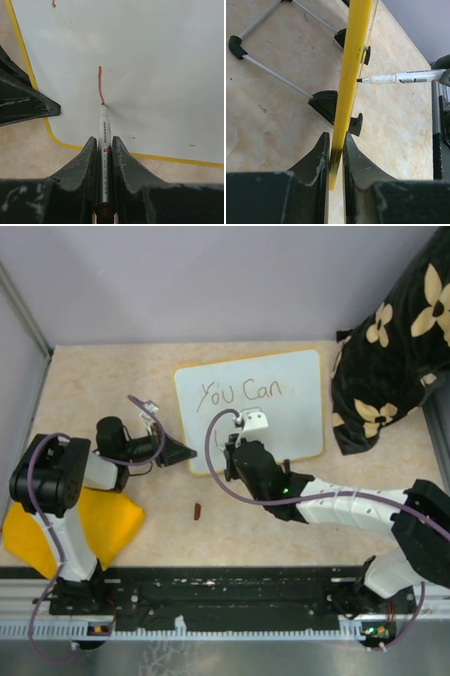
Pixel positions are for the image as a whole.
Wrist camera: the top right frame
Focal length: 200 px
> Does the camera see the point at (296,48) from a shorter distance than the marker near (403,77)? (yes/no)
No.
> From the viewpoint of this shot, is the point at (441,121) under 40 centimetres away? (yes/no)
No.
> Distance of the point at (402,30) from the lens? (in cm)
66.3
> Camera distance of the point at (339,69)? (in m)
0.317
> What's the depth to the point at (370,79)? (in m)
0.176
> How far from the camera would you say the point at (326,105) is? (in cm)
22.8
